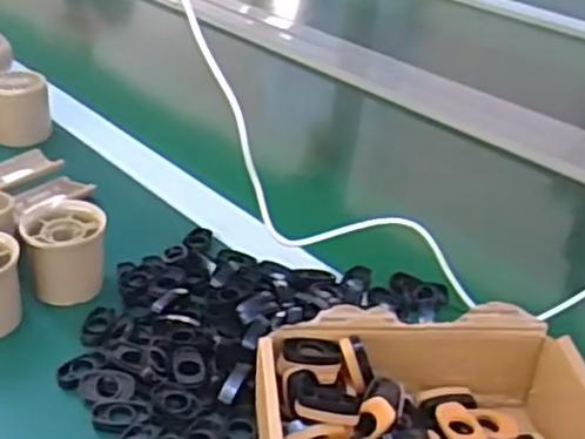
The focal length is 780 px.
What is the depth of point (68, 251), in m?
0.521
